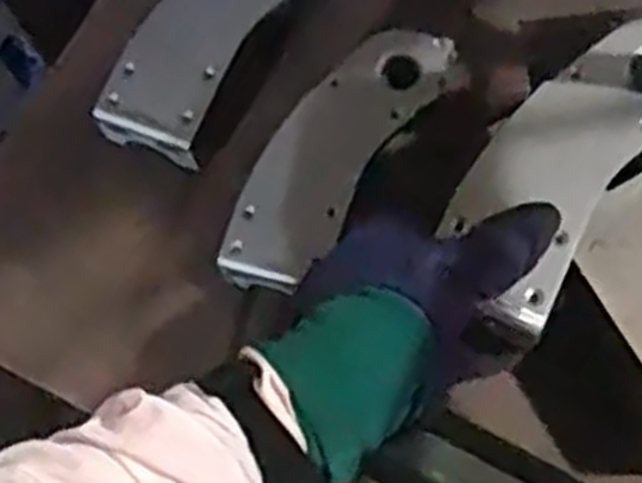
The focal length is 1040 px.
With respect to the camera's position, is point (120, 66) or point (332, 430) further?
point (120, 66)

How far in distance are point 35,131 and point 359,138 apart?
0.653 ft

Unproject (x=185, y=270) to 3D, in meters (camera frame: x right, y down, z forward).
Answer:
(-0.079, 0.017, 0.624)

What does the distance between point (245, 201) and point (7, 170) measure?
0.507ft

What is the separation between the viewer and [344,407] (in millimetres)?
414

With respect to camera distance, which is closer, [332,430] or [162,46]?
[332,430]

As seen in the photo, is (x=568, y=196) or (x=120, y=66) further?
(x=120, y=66)

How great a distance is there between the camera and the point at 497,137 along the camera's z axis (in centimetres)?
48.2

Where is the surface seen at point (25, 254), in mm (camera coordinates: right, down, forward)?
(-175, 8, 638)

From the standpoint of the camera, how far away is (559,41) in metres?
0.491

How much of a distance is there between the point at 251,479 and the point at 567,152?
0.690 feet

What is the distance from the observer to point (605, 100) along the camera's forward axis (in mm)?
485

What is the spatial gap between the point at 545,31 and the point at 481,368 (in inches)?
6.54

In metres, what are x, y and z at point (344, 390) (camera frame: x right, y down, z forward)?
(0.009, 0.059, 0.414)

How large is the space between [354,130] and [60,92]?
7.34 inches

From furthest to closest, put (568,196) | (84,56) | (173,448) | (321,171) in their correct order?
(84,56) → (321,171) → (568,196) → (173,448)

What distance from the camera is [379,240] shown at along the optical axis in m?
0.440

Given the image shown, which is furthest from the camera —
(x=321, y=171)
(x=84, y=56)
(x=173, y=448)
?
(x=84, y=56)

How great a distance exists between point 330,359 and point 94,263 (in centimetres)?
25.9

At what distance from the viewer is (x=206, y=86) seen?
61.6 cm

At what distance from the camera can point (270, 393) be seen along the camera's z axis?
0.402 metres

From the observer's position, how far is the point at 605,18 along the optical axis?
49.2cm

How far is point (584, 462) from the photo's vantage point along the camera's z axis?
516 millimetres
